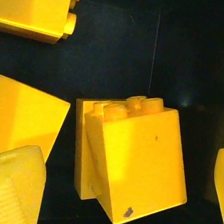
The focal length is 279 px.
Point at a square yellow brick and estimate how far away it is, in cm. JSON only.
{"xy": [139, 155], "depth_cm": 10.6}
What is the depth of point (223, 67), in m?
0.111
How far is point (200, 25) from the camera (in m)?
0.131
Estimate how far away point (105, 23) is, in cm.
15.9
